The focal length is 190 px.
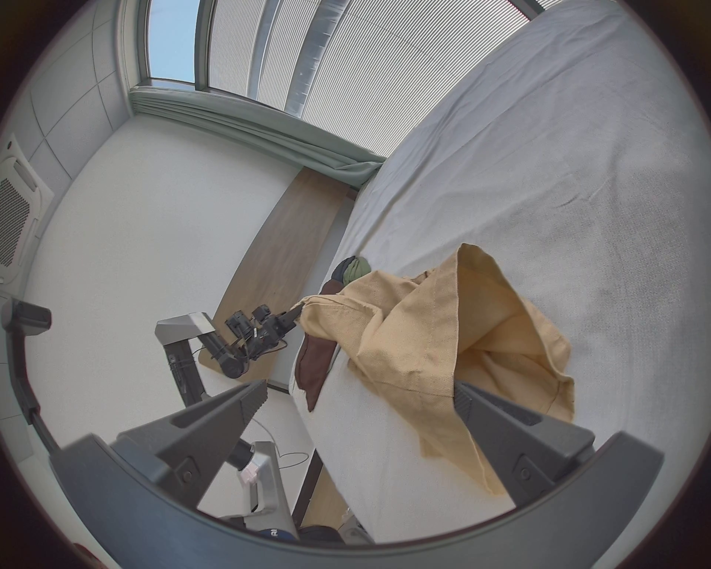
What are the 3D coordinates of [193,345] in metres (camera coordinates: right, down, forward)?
(-0.864, 0.323, 0.809)

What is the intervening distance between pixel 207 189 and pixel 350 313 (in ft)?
4.603

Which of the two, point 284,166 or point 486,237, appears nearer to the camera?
point 486,237

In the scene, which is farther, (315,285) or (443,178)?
(315,285)

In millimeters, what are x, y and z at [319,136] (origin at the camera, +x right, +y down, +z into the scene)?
(-234, -946, 1030)

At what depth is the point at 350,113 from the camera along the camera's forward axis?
0.920 metres

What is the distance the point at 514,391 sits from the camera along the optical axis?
119mm

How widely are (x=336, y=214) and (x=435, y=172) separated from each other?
3.100ft

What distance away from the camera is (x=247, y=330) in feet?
1.401

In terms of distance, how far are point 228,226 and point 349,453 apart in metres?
1.272

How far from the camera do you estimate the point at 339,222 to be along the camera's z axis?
4.302 ft

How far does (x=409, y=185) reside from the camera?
0.543m

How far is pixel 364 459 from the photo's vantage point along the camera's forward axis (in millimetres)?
240

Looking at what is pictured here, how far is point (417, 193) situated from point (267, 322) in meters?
0.502

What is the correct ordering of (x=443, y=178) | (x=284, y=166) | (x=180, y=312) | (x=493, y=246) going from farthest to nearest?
(x=284, y=166), (x=180, y=312), (x=443, y=178), (x=493, y=246)

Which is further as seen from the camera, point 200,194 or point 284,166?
point 284,166

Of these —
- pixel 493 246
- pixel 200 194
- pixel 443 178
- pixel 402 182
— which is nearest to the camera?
pixel 493 246

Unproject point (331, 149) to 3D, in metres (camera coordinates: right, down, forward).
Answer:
(-0.158, -0.886, 1.102)

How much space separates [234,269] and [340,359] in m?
0.883

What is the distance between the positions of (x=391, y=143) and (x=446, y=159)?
87.8 cm

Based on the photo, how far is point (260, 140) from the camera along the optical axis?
107.0cm

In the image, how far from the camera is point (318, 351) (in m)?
0.568

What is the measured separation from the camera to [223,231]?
3.328 ft
